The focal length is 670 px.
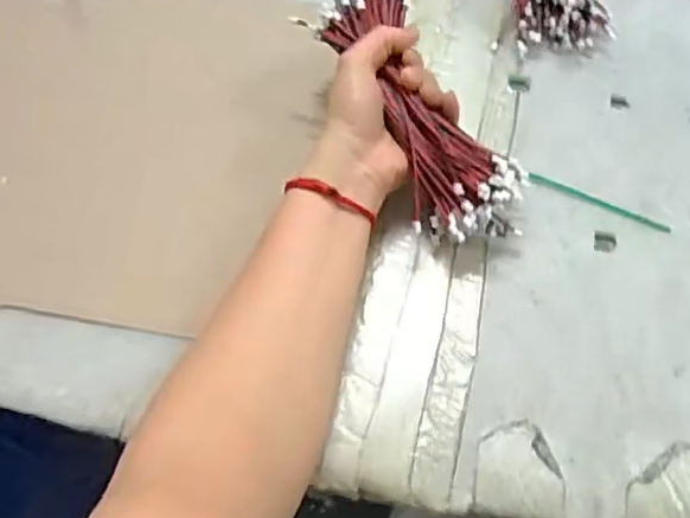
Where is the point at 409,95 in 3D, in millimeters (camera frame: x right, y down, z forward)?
(45, -111, 449)

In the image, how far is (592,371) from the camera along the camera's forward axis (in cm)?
42.2

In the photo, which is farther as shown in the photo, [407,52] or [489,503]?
[407,52]

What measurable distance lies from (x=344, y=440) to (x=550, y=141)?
0.27 metres

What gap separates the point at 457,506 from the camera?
0.40m

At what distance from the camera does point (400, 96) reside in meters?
0.45

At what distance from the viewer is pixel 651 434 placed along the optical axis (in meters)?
0.40

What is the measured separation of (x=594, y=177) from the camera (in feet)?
1.62

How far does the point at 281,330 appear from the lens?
391 millimetres

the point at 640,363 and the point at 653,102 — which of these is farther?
the point at 653,102

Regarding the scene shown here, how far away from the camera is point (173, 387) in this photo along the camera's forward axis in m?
0.40

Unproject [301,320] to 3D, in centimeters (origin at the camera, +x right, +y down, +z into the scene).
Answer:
(-2.1, 3.3, 39.2)

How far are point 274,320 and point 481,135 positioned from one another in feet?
0.76

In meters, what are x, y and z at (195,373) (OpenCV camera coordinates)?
(-0.076, 0.060, 0.395)

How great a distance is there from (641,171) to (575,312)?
0.465ft

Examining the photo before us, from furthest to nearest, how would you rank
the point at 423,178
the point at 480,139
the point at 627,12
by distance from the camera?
the point at 627,12 > the point at 480,139 > the point at 423,178

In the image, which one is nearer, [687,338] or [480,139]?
[687,338]

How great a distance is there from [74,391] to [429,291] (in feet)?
0.73

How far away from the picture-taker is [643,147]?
506 millimetres

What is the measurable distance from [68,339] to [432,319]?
0.23m

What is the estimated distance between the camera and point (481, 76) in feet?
1.77

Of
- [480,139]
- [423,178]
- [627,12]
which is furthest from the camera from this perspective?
[627,12]

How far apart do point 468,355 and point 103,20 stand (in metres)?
0.42
